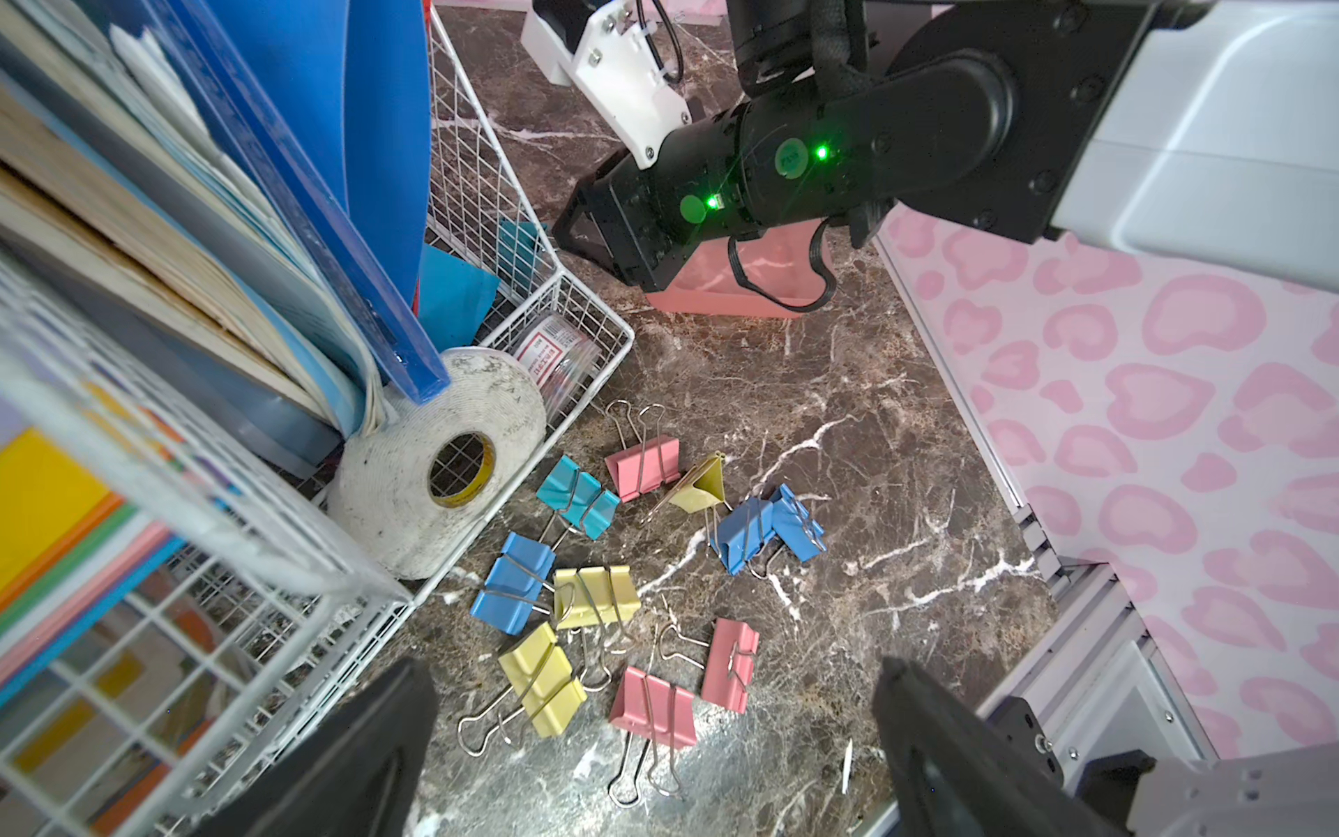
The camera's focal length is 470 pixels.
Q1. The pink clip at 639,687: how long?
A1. 54 mm.

